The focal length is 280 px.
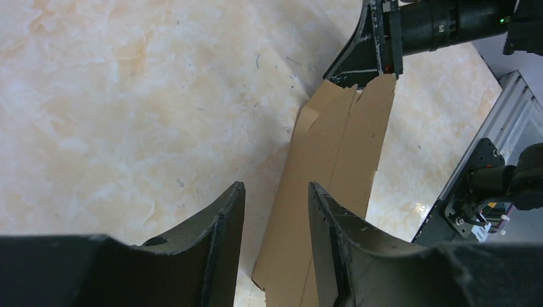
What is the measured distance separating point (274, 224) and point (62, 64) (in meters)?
0.284

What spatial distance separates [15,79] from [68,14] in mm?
87

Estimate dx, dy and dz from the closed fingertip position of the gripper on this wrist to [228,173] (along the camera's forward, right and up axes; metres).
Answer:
(0.187, -0.058, -0.004)

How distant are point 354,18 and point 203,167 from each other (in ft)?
1.118

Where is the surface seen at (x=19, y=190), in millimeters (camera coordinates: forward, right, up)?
(258, -242, -35)

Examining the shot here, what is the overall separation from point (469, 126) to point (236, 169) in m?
0.465

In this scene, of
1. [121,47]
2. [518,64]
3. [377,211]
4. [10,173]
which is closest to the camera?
[10,173]

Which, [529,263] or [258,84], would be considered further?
[258,84]

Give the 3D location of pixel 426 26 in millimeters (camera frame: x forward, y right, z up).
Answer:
(296, 163, 137)

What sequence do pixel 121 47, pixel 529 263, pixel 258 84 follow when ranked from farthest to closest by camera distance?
pixel 258 84 → pixel 121 47 → pixel 529 263

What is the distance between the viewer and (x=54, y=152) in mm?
272

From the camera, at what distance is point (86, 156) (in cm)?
28.2

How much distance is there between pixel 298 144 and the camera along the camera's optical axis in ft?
1.123

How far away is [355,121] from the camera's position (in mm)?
223

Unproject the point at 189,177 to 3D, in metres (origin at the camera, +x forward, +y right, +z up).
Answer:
(0.318, -0.100, -0.028)

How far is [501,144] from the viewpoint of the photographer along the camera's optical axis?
55.1 cm

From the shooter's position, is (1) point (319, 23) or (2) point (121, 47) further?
(1) point (319, 23)

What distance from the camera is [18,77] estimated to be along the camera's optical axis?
26.9cm

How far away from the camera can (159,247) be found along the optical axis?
6.4 cm

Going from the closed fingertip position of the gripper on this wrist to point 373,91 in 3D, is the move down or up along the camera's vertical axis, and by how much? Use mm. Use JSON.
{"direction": "up", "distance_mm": 70}

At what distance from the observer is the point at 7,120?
26.1 centimetres

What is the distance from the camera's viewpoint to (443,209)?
0.464m

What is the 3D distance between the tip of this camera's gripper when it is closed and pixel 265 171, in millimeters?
206

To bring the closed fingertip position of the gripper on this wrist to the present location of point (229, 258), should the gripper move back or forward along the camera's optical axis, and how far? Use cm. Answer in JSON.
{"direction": "back", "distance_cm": 4.9}

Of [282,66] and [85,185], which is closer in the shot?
[85,185]

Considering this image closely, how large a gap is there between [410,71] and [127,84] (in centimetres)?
44.5

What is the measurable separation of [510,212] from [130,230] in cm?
65.0
